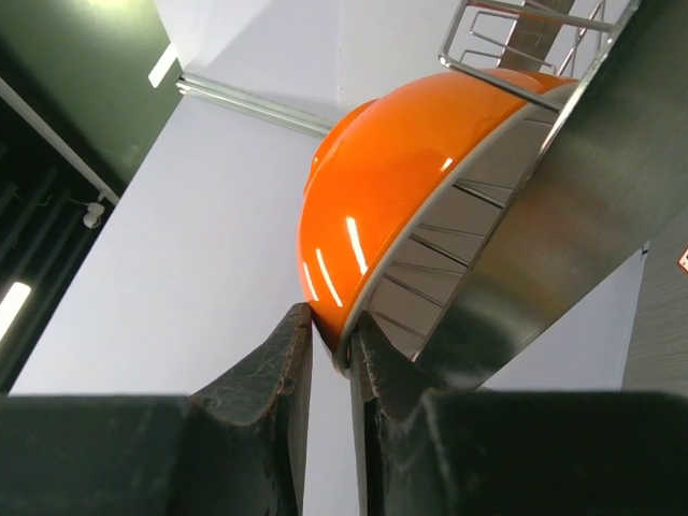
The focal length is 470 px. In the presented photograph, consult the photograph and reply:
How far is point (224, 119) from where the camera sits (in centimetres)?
91.4

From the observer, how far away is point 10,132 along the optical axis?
1755mm

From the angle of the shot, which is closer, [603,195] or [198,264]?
[603,195]

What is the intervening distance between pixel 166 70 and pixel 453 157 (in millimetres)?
1996

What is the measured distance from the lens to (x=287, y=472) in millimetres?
67

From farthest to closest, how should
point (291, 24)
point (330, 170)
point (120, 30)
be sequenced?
point (120, 30) → point (291, 24) → point (330, 170)

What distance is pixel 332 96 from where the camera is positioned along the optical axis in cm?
82.1

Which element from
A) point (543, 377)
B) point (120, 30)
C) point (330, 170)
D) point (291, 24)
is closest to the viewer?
point (330, 170)

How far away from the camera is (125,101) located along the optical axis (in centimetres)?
178.3

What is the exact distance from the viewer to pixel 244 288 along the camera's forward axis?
2.646 ft

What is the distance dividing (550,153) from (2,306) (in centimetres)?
248.5

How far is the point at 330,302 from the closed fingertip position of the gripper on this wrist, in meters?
0.025

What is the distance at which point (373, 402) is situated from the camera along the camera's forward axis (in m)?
0.075

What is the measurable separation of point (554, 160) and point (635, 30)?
0.028m

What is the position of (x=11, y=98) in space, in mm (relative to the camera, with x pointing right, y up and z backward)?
(-1150, 551, -1587)

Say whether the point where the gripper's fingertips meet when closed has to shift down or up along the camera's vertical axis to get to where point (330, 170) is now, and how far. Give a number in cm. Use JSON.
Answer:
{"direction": "up", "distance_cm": 4.4}

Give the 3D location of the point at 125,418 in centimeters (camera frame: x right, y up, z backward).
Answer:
(-1.6, -1.1, -3.3)

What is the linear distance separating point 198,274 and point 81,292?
20.4cm

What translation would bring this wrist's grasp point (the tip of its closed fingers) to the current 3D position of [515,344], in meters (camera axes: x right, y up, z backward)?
(0.060, -0.008, -0.003)

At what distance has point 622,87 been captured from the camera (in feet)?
0.255

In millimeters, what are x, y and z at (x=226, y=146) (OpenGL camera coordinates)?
(-227, 214, -895)

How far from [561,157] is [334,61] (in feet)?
2.347

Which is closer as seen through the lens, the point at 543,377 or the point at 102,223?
the point at 543,377

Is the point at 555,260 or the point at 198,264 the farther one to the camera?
the point at 198,264

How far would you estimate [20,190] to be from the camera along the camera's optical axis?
1.930 metres

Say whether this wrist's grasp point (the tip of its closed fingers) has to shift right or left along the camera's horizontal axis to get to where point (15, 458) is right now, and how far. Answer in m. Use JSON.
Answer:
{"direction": "left", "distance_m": 0.018}
